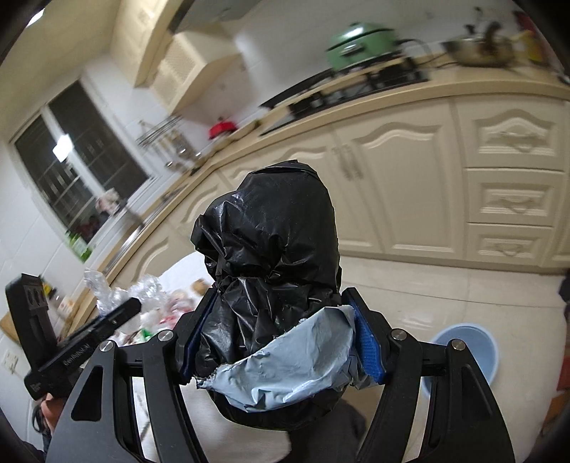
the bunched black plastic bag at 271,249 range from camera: 98 mm
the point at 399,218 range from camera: 749 mm
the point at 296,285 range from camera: 96 mm
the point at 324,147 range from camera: 706 mm
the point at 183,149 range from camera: 1522 mm
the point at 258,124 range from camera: 1395 mm
